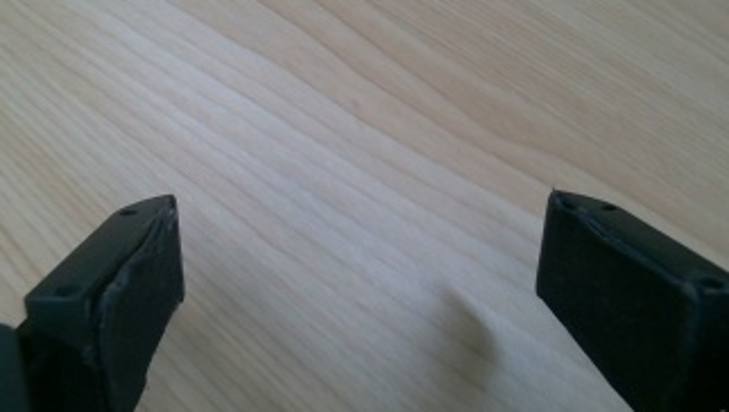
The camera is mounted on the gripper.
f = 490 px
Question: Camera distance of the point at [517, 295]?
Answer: Looks like 12.5 cm.

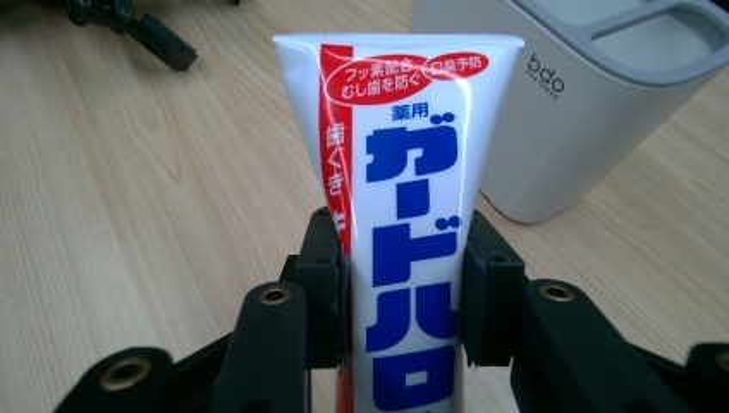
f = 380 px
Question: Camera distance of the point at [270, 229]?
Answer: Looks like 21.9 cm.

